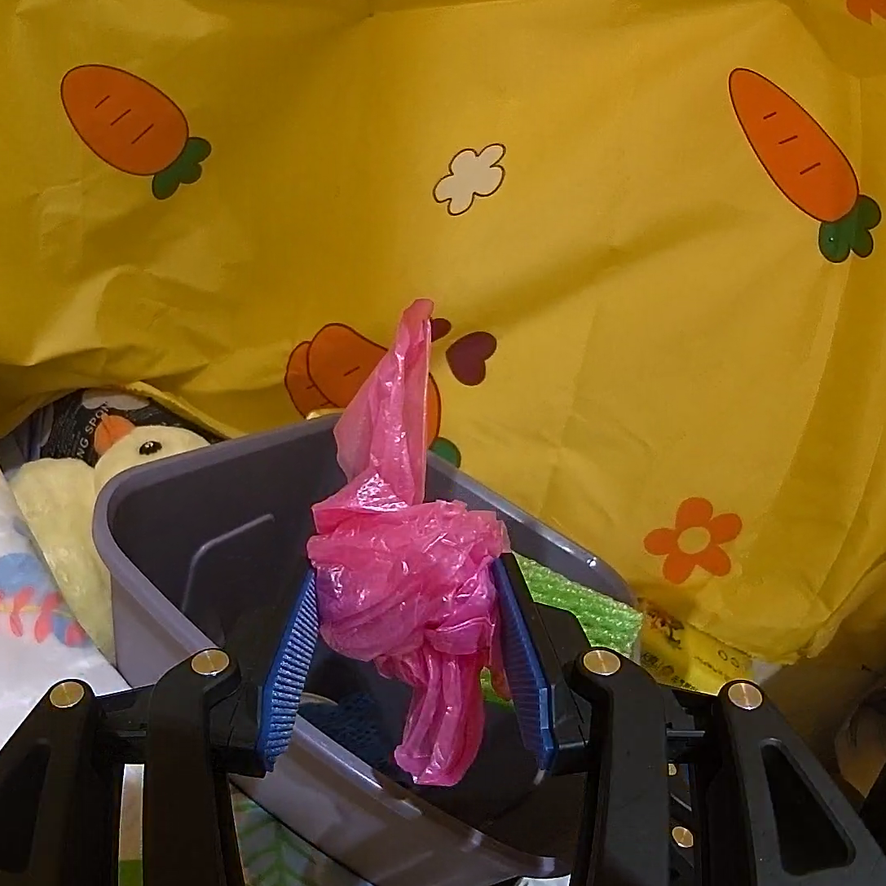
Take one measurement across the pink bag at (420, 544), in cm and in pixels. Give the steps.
True size ≈ 4.5 cm
Edge pixels: (313, 562), (505, 531)
Size in the image = √((505 - 313)² + (562 - 531)²) = 194 px
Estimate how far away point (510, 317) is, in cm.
39.1
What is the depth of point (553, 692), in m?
0.069
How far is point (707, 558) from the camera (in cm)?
36.8
